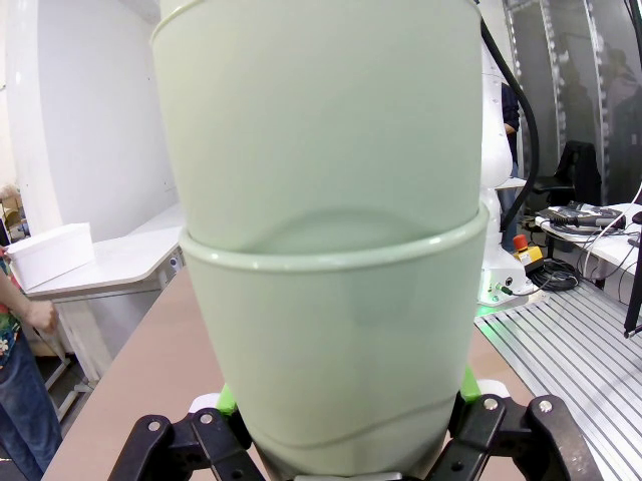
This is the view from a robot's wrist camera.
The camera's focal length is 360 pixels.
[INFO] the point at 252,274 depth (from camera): 6.7 cm
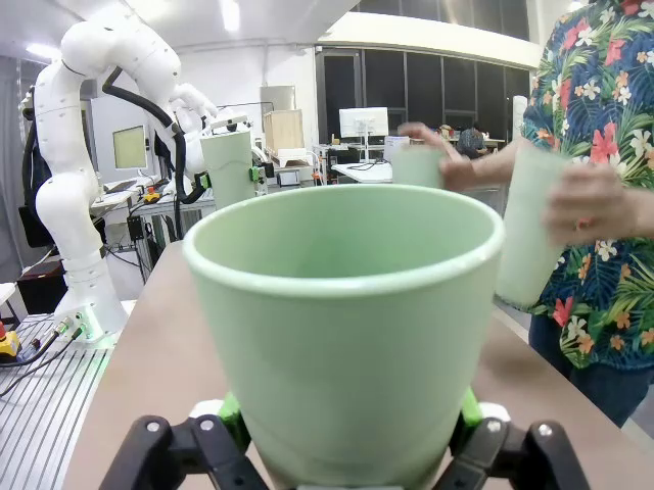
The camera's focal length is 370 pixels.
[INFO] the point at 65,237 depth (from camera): 69.2 cm
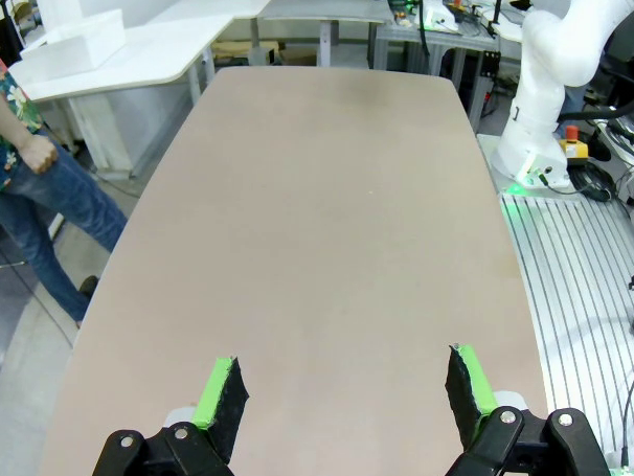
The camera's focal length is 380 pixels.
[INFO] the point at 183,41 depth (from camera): 115.1 cm
